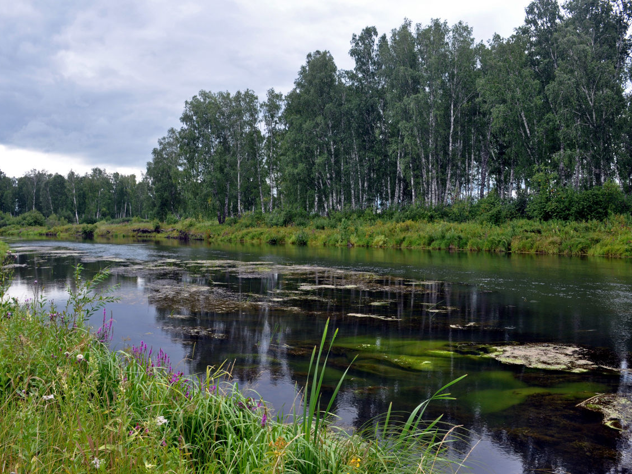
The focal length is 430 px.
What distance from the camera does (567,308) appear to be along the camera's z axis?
30.5 feet

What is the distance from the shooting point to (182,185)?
5008 centimetres

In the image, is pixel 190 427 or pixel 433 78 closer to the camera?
pixel 190 427

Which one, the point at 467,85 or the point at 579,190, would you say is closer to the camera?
the point at 579,190

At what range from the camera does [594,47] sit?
27.9 meters

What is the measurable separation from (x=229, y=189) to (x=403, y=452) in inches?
1888

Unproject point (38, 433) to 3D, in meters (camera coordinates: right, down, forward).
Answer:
(-1.59, 1.13, 2.54)

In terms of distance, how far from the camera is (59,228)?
61.9 meters

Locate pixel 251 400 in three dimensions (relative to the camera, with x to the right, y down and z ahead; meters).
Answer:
(-0.52, 1.34, 3.55)

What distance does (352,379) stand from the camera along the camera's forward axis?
528cm

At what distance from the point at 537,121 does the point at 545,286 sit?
853 inches

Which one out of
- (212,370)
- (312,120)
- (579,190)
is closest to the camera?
(212,370)

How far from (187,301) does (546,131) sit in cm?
2875

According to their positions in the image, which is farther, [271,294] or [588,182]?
[588,182]

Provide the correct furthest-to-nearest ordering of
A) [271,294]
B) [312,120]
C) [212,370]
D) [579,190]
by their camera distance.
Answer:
[312,120]
[579,190]
[271,294]
[212,370]

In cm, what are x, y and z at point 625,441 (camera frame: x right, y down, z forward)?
(269, 178, 365)

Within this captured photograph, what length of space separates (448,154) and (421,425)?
33324mm

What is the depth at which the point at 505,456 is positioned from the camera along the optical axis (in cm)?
350

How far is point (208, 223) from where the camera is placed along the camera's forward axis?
4799 cm

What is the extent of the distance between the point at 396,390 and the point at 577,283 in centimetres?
1046

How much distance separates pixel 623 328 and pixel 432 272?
322 inches

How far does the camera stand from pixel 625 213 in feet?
77.4

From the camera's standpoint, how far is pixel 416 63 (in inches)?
1401
